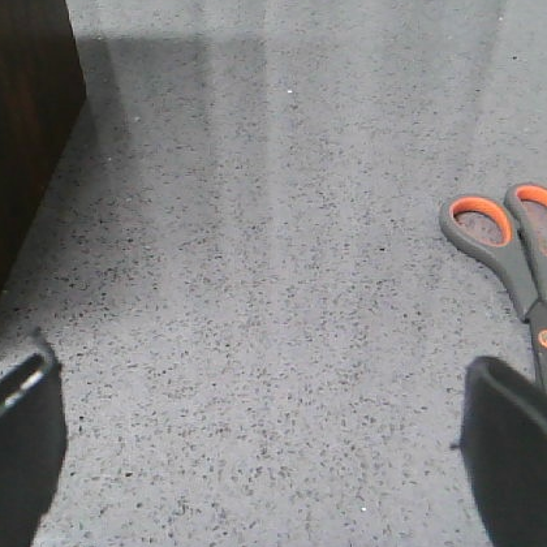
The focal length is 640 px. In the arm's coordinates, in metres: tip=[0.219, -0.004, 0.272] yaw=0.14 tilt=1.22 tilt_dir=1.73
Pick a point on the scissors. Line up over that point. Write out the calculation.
Scissors: at (528, 272)
Where the gripper would land: below the picture
Error right in the picture ≈ 0.128 m
Error up in the picture ≈ 0.168 m
Picture right, in the arm's axes = (cos(yaw), sin(yaw)) = (cos(0.14), sin(0.14)) = (0.990, 0.140)
Picture up, in the arm's axes = (-sin(yaw), cos(yaw)) = (-0.140, 0.990)
Move = error right × picture right + error up × picture up = 0.128 × (0.990, 0.140) + 0.168 × (-0.140, 0.990) = (0.103, 0.184) m
New position = tip + move = (0.219, -0.004) + (0.103, 0.184) = (0.322, 0.180) m
Distance to move = √(0.103² + 0.184²) = 0.211 m
Already lined up (within 0.02 m)? 0.211 ≥ 0.02, so no
